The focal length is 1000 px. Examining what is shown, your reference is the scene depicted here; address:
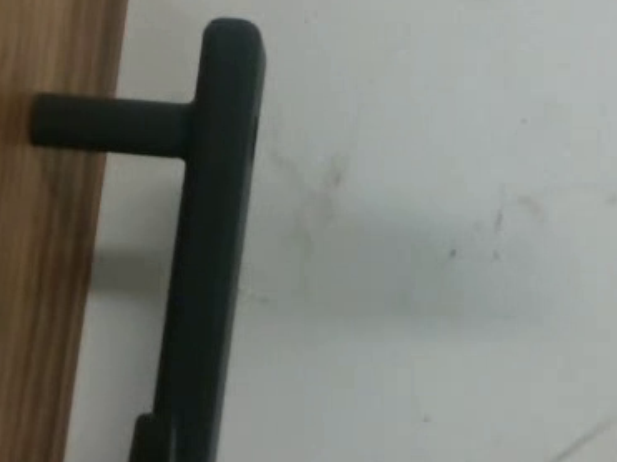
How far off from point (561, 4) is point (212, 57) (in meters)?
0.123

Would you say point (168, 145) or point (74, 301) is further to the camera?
point (74, 301)

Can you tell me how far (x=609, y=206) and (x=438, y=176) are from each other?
4.9 centimetres

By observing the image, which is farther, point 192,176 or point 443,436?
point 443,436

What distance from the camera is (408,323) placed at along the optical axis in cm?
30.0

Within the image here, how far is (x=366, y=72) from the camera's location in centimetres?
31.5

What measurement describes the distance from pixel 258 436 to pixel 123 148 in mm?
101

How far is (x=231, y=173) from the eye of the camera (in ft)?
0.806

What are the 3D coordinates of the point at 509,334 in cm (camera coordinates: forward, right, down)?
(29.7, 5.8, 3.0)

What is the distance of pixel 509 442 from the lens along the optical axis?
0.291 m

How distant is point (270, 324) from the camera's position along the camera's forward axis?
0.996ft

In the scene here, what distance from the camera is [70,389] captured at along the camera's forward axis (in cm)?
30.3

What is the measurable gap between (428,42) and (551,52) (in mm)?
36

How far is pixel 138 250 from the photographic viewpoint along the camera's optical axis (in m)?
0.313

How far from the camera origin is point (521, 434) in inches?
11.47

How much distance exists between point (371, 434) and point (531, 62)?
0.121m

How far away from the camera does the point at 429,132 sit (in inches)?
12.20

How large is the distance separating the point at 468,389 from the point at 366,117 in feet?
0.288

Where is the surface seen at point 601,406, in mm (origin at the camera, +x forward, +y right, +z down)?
(291, 82, 50)

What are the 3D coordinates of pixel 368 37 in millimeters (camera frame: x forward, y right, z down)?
(317, 18, -60)
